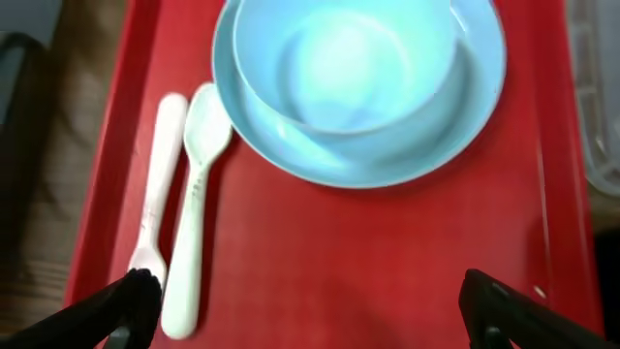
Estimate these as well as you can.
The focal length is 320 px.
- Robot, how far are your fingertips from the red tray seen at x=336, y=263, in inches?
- ~4.0 in
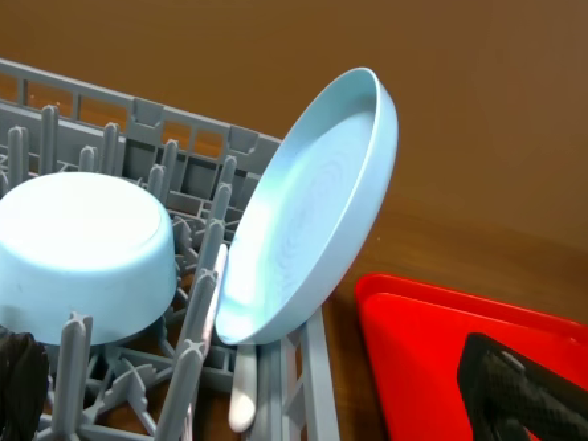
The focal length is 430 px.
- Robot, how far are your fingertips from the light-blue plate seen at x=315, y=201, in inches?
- ~7.3 in
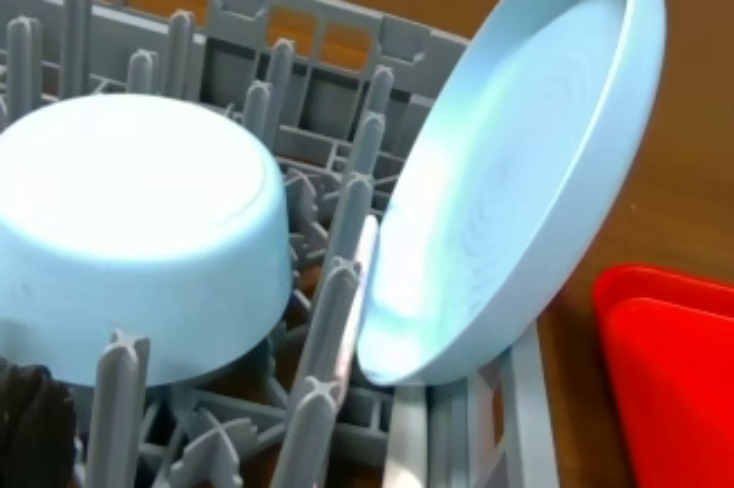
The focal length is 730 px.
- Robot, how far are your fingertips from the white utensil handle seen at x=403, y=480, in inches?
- ~6.7 in
